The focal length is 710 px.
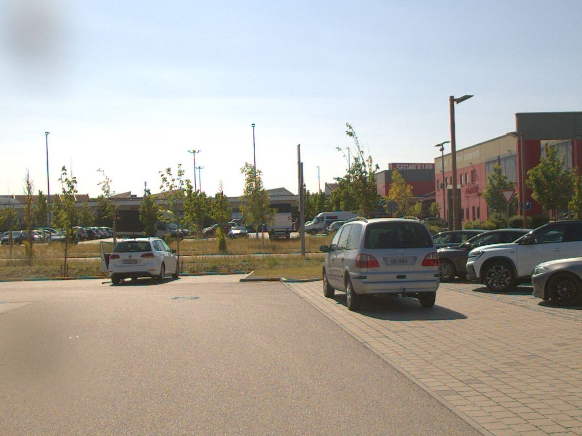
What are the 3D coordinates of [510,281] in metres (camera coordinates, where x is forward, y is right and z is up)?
(17.01, 5.25, -1.46)

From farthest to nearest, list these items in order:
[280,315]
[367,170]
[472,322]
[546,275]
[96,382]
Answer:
[367,170] > [546,275] > [280,315] > [472,322] > [96,382]

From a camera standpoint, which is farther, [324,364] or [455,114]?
[455,114]

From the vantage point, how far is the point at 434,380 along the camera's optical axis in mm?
7421

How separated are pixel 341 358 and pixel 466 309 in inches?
222

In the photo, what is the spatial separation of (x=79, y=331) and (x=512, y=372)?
6.57 meters

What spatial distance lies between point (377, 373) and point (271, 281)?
49.2 feet

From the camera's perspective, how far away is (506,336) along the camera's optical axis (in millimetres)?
10169

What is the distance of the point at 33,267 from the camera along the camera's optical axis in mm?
36366

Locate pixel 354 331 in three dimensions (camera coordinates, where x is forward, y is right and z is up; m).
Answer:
(11.08, 0.99, -1.69)

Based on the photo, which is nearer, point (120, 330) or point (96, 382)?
point (96, 382)

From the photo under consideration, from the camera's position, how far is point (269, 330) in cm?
1111

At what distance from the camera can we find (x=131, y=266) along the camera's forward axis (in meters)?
23.1

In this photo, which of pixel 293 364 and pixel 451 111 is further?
pixel 451 111

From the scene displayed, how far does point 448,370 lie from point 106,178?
56818 mm

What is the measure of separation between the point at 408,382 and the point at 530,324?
4976mm

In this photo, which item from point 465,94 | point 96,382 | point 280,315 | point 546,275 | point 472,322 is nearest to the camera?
point 96,382

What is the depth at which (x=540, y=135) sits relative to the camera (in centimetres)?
7227

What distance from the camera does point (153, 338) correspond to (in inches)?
397

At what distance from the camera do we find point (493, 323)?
11.7 m

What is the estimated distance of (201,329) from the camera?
1114 centimetres

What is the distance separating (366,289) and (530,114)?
210 feet

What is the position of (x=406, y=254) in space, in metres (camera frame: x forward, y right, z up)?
(13.51, 2.20, -0.67)
